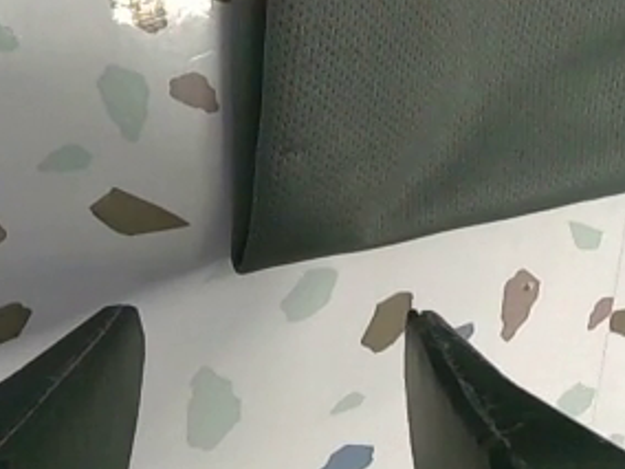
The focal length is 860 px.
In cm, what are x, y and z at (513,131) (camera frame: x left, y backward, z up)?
(-4.3, -18.2, 2.2)

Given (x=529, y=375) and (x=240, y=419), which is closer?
(x=240, y=419)

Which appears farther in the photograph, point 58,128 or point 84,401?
point 58,128

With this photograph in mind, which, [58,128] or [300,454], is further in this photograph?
[300,454]

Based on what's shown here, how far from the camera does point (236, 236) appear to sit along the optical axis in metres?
0.17

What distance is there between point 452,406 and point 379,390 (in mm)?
108

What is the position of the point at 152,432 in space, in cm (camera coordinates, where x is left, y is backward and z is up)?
(3.3, -18.0, -4.1)

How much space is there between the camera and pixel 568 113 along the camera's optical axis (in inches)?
7.31

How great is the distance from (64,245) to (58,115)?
0.02 metres

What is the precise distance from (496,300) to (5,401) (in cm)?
13.9

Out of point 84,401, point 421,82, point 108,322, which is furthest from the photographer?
point 421,82

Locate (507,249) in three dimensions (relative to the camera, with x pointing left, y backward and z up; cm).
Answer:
(-4.7, -20.6, -0.4)

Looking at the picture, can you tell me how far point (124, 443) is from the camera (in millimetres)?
134

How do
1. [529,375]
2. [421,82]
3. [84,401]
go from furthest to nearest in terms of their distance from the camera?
[529,375] → [421,82] → [84,401]

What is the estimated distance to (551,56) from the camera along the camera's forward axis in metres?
0.18

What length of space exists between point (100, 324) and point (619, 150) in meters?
0.13

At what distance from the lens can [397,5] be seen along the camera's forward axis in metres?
0.15

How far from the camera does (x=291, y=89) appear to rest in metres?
0.15

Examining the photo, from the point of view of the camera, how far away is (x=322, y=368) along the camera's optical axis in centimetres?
19.5

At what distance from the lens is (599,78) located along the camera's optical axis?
0.18 meters

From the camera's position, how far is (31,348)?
0.16 metres

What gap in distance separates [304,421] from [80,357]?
0.09m
